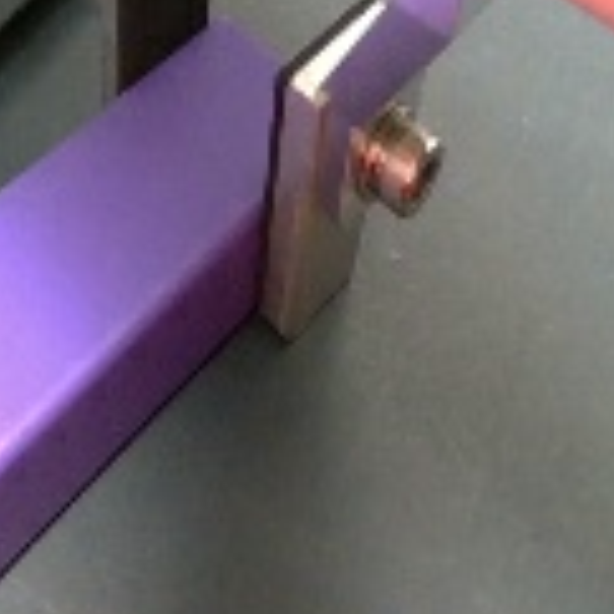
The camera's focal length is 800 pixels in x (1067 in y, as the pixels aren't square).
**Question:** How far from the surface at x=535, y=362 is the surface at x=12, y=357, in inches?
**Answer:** 3.5 in.

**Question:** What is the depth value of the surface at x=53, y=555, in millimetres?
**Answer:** 114 mm.

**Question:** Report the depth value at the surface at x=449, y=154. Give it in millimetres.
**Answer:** 170 mm.

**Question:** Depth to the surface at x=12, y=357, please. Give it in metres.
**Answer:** 0.106 m.

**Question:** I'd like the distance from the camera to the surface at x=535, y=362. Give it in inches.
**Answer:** 5.8 in.

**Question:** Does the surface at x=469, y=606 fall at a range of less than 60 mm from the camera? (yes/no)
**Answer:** No.

